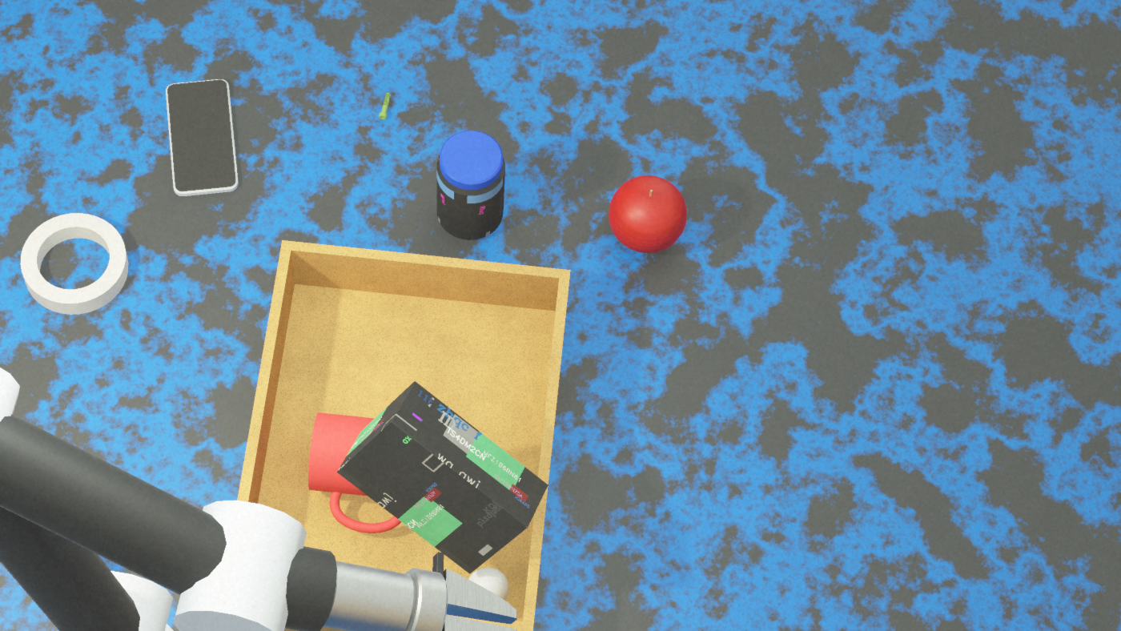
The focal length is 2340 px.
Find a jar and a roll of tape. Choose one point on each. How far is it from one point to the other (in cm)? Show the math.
Jar: pixel (470, 185), depth ≈ 241.8 cm
Roll of tape: pixel (60, 234), depth ≈ 248.1 cm
Gap across the image ≈ 44.0 cm
Depth gap = 248.1 − 241.8 = 6.3 cm
Distance = √(gap across the image² + depth gap²) = √(44.0² + 6.3²) = 44.4 cm
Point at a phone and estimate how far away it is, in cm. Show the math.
Position in the image: (201, 138)
Opposite edges: (169, 140), (233, 134)
Size in the image = √((233 − 169)² + (140 − 134)²) = 64 px
True size ≈ 6.9 cm
Depth = focal length × true size ÷ size in the image = 2340 × 6.9 ÷ 64 = 252.3 cm
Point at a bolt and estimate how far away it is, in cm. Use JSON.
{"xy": [384, 107], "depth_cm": 258.4}
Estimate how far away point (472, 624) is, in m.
1.950
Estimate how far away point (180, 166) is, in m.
2.536
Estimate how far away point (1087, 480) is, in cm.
241.7
